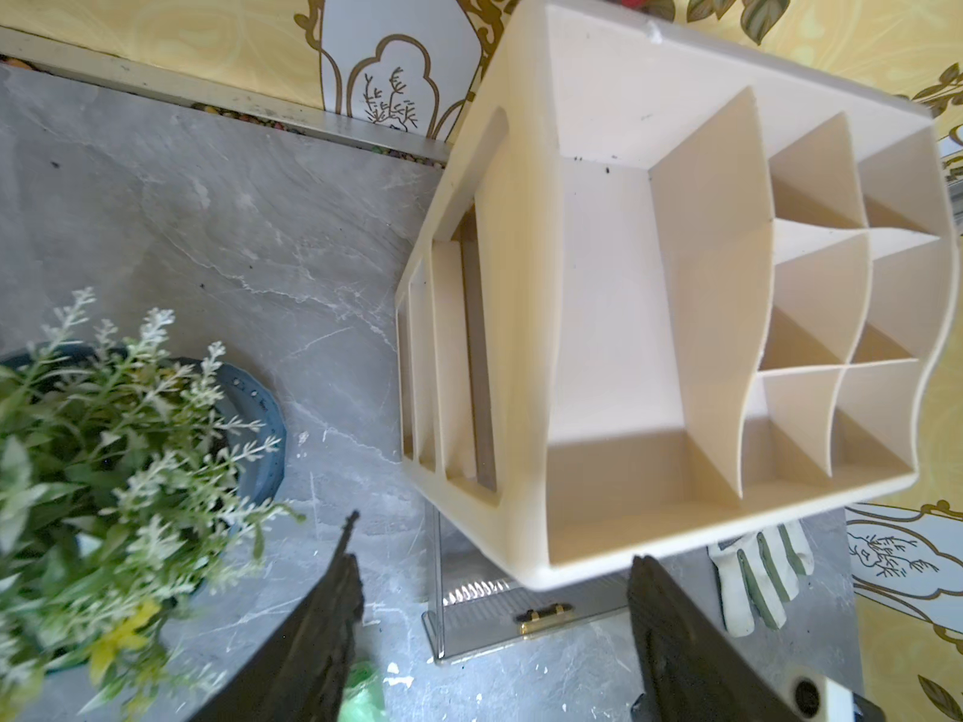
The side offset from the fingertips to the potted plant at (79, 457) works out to 162mm to the left.
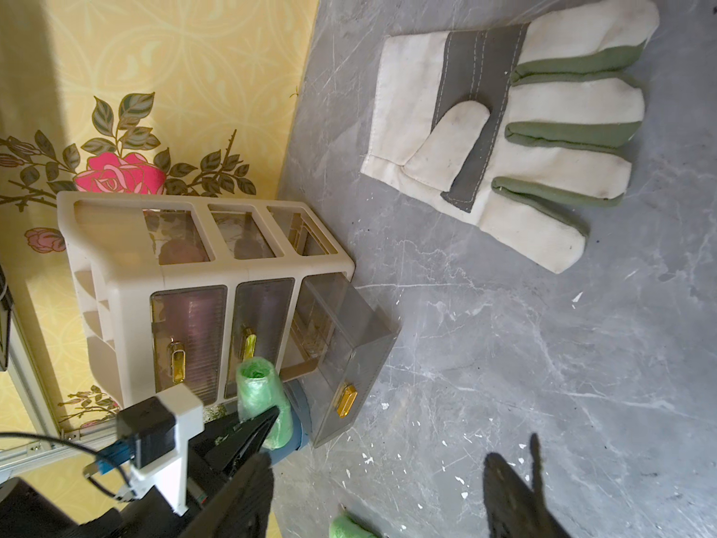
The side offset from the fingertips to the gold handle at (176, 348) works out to 213mm to the left.
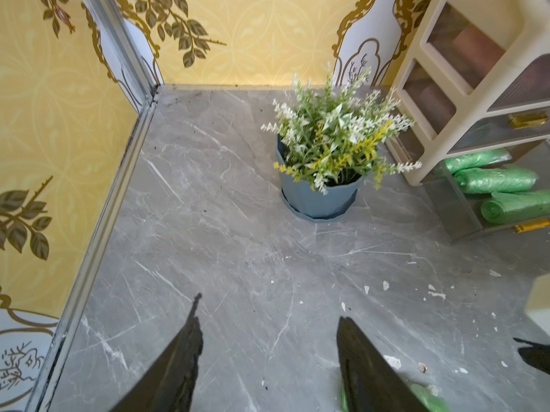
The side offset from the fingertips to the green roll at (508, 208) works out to 361mm to the right.
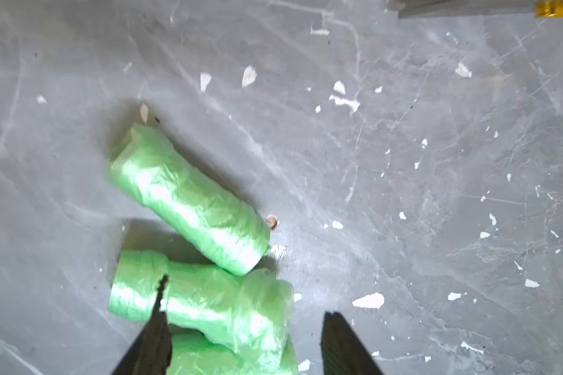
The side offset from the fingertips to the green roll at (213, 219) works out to 17mm to the left.
